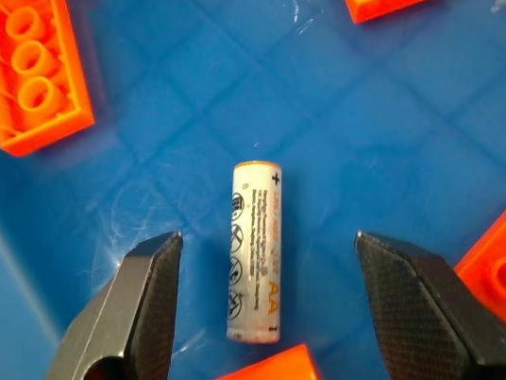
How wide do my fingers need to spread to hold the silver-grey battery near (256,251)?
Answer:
0.014 meters.
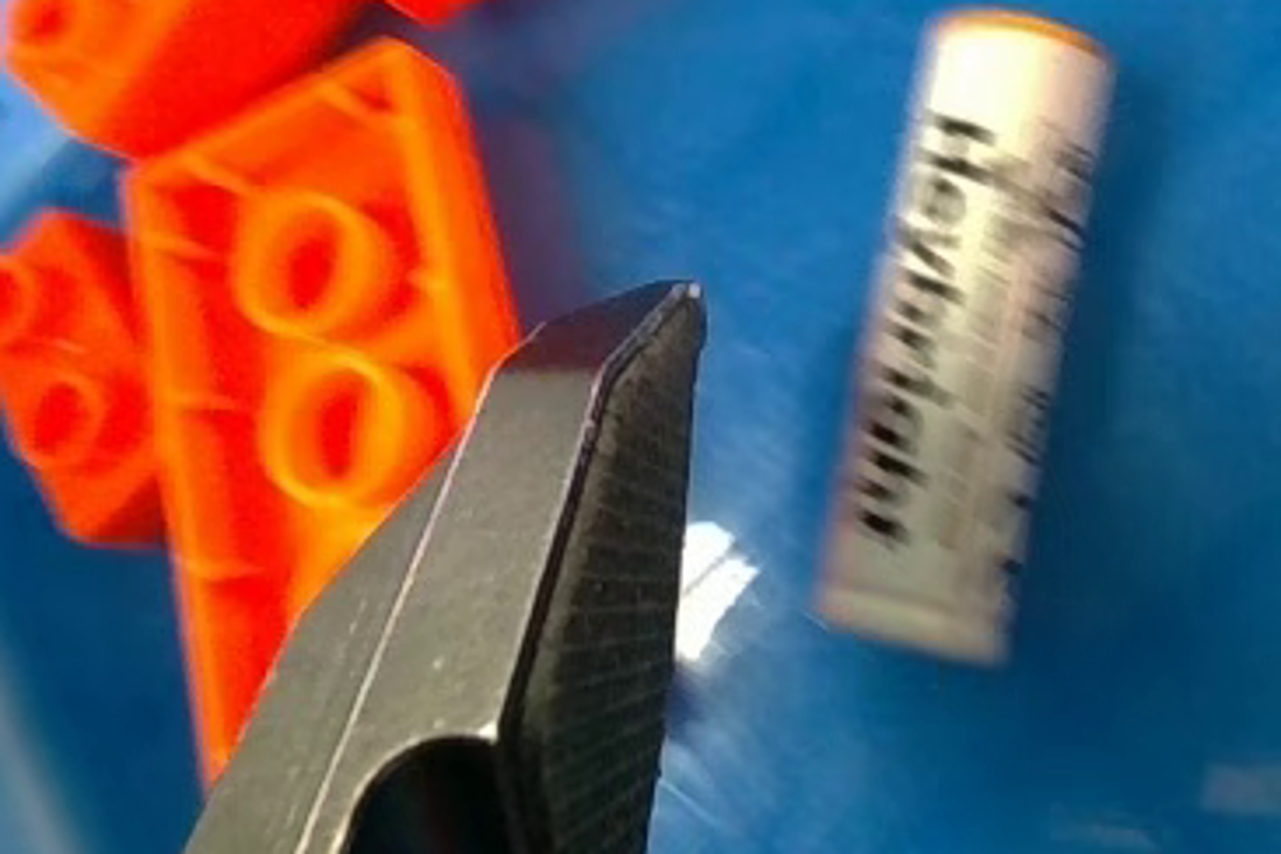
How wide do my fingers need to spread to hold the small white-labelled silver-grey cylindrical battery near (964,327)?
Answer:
0.016 meters.
